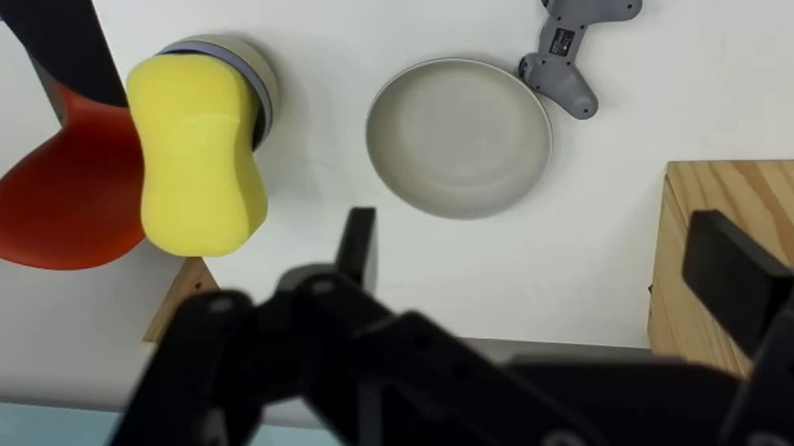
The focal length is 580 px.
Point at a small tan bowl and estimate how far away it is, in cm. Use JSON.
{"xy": [260, 64], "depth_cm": 67.3}
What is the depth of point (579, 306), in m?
0.890
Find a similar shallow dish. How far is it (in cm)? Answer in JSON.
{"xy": [459, 139], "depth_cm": 73.9}
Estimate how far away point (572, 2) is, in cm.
59.8
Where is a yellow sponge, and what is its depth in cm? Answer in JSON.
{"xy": [196, 156], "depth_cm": 62.3}
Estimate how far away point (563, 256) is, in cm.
83.7
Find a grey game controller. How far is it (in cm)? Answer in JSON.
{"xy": [560, 41], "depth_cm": 62.9}
